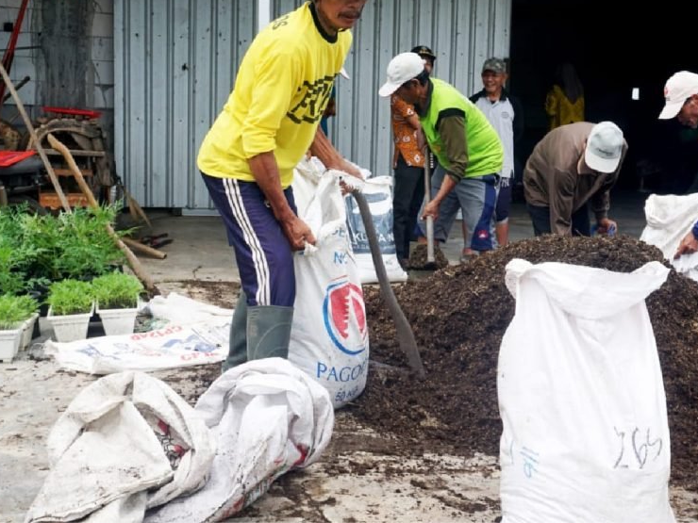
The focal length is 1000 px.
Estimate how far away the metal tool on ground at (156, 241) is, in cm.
773.8
